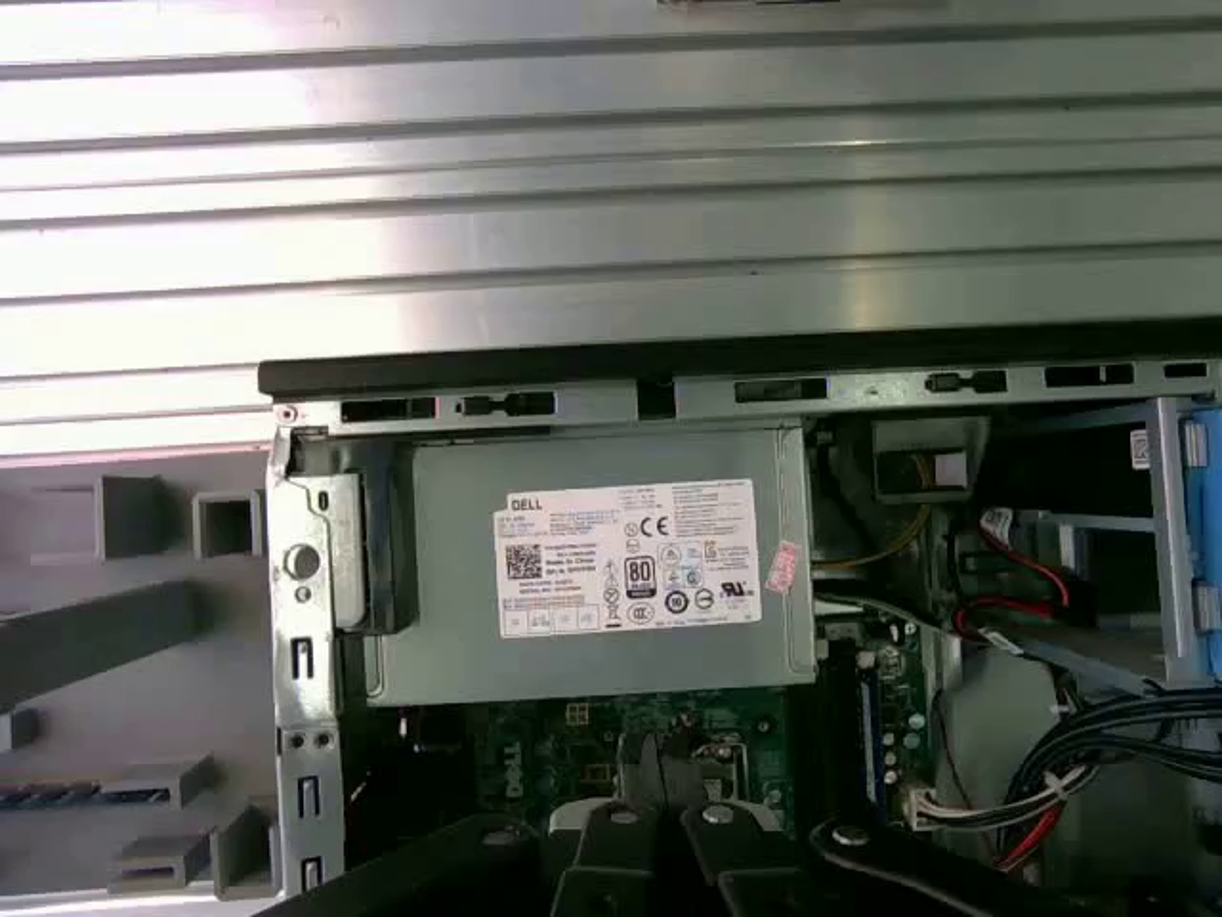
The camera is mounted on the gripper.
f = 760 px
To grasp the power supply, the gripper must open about 77 millimetres.
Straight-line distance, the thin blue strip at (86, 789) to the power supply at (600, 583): 302 millimetres.
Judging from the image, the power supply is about 115 millimetres long.
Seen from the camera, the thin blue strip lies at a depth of 354 millimetres.
